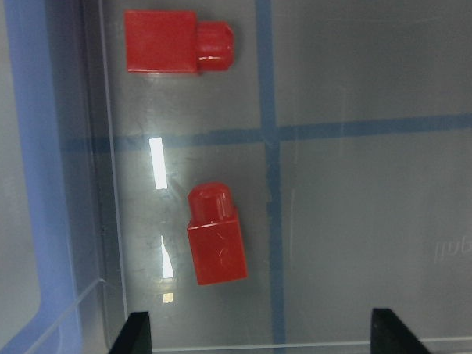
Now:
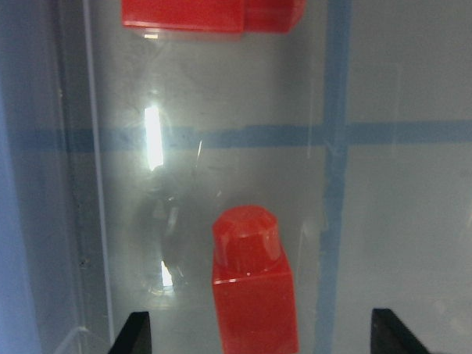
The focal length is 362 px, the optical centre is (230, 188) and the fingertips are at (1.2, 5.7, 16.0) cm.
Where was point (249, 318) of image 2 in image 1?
[212, 252]
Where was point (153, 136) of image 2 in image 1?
[148, 139]
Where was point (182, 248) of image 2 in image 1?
[170, 215]
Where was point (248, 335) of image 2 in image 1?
[211, 264]
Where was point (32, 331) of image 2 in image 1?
[70, 271]
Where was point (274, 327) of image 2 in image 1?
[229, 259]
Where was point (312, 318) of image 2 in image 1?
[267, 268]
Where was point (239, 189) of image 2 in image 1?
[207, 172]
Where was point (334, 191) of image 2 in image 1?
[273, 174]
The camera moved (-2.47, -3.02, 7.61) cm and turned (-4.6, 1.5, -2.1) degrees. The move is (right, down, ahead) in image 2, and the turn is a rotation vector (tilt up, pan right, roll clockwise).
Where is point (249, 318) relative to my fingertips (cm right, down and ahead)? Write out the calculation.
Same point in image 1: (212, 252)
Lens distortion: small
Corrected for the turn = (212, 252) rotated by (4.6, -1.5, 2.1) degrees = (201, 222)
Parallax in y = 222 - 318 = -96 px
Pixels from centre = 222 - 188 = 34 px
Depth = (focal length * move down - pixels from centre * move ahead) / parallax = (362 * (-3.02) - 34 * 7.61) / (-96) = (-1093.24 - 258.74) / (-96) = -1351.98 / (-96) = 14.1 cm
Right of the camera = (x - centre x) * depth / focal length = (249 - 230) * 14.1 / 362 = 0.7 cm
Down from the camera = (y - centre y) * depth / focal length = (318 - 188) * 14.1 / 362 = 5.1 cm
Offset = (right, down, depth) - fingertips = (0.7, 5.1, 14.1) - (1.2, 5.7, 16.0) = (-0.5, -0.6, -1.9) cm
Between the fingers? yes
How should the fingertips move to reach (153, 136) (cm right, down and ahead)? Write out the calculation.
Same point in image 1: (148, 139)
Lens distortion: small
Corrected for the turn = (148, 139) rotated by (4.6, -1.5, 2.1) degrees = (139, 105)
Parallax in y = 105 - 136 = -31 px
Pixels from centre = 105 - 188 = -83 px
Depth = (focal length * move down - pixels from centre * move ahead) / parallax = (362 * (-3.02) - (-83) * 7.61) / (-31) = (-1093.24 - (-631.63)) / (-31) = -461.61 / (-31) = 14.9 cm
Right of the camera = (x - centre x) * depth / focal length = (153 - 230) * 14.9 / 362 = -3.2 cm
Down from the camera = (y - centre y) * depth / focal length = (136 - 188) * 14.9 / 362 = -2.1 cm
Offset = (right, down, depth) - fingertips = (-3.2, -2.1, 14.9) - (1.2, 5.7, 16.0) = (-4.4, -7.8, -1.1) cm
Between the fingers? no
